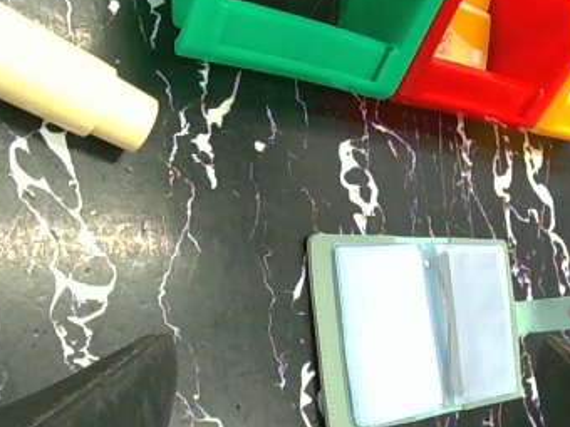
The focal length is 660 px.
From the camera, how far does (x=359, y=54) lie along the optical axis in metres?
0.33

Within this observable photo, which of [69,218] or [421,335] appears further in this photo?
[421,335]

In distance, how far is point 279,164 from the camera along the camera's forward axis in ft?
1.13

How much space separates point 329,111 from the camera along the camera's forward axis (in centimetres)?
37.0

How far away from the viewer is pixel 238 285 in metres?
0.32

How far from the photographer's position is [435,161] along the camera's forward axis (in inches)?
16.05

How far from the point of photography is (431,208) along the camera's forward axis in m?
0.40

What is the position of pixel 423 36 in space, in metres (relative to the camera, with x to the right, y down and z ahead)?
(0.071, -0.090, 0.336)

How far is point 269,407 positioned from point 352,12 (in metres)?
0.22

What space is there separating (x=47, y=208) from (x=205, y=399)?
0.10 m

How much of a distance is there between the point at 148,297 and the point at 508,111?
24.7 centimetres

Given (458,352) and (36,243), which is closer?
(36,243)

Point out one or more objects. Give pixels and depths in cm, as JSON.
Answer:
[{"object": "card holder", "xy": [426, 329], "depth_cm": 36.2}, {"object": "table", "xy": [41, 253], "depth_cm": 27.3}]

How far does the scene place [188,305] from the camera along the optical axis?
0.988 ft

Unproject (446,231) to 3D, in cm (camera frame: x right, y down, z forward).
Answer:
(10.1, 1.1, 40.1)

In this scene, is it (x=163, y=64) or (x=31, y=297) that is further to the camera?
(x=163, y=64)

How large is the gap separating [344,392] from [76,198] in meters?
0.16

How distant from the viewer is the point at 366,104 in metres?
0.39
